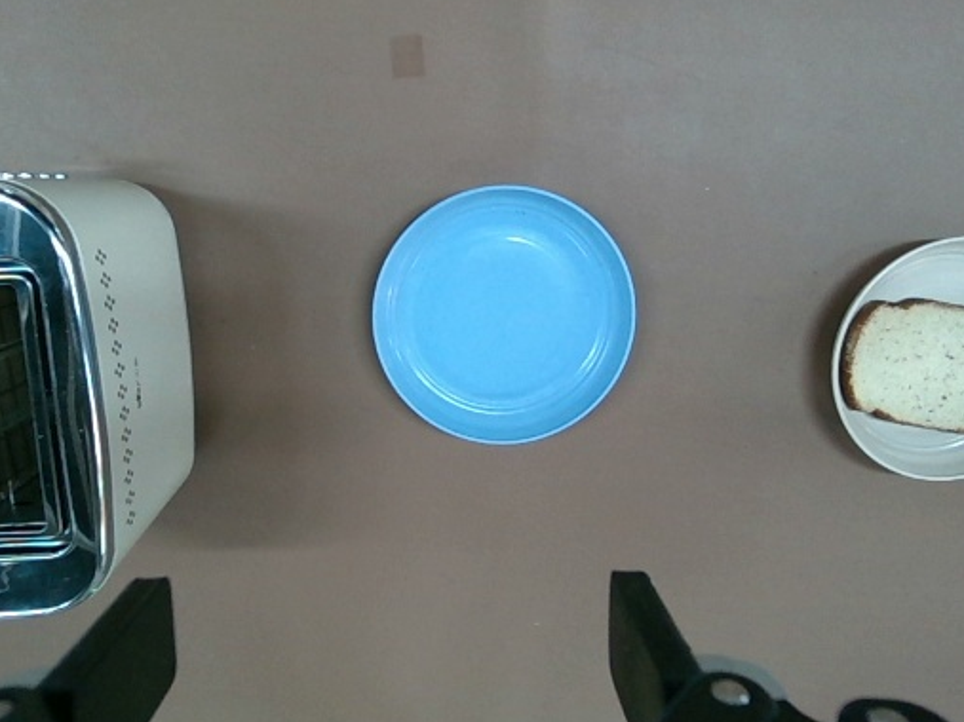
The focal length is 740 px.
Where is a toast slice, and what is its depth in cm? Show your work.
Position in the image: (925, 361)
Opposite edges: (919, 427), (938, 301)
Span in the image = sqrt((938 - 919)**2 + (427 - 301)**2) = 127 px
Actual span ~ 10.2 cm
Distance = focal length * actual span / span in the image = 740 * 10.2 / 127 = 59.4 cm
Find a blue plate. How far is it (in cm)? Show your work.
Position in the image: (502, 295)
Opposite edges: (373, 315), (636, 315)
Span in the image = 636 - 373 = 263 px
Actual span ~ 20.0 cm
Distance = focal length * actual span / span in the image = 740 * 20.0 / 263 = 56.3 cm
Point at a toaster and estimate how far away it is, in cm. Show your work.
Position in the image: (42, 280)
Opposite edges: (9, 173), (13, 613)
Span in the image = sqrt((13 - 9)**2 + (613 - 173)**2) = 440 px
Actual span ~ 24.7 cm
Distance = focal length * actual span / span in the image = 740 * 24.7 / 440 = 41.5 cm
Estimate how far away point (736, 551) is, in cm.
62.1
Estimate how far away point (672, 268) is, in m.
0.58
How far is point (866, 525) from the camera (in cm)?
62.0
